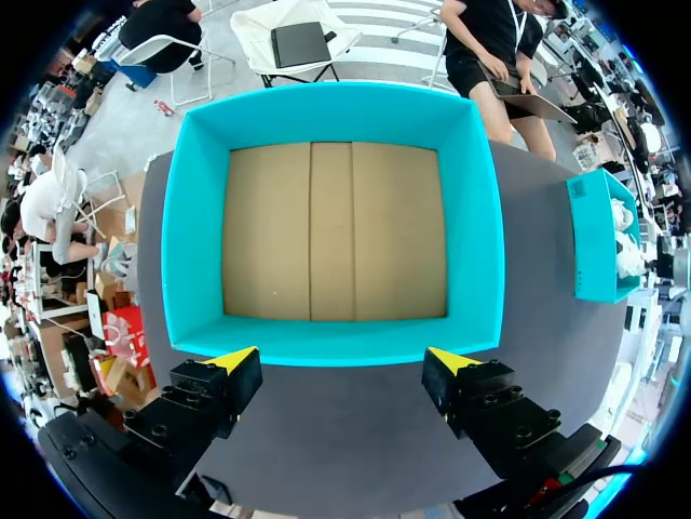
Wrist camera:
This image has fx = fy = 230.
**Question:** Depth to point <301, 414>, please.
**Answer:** 13.3 inches

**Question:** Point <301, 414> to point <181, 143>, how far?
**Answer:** 17.9 inches

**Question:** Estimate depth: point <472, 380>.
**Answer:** 2.4 inches

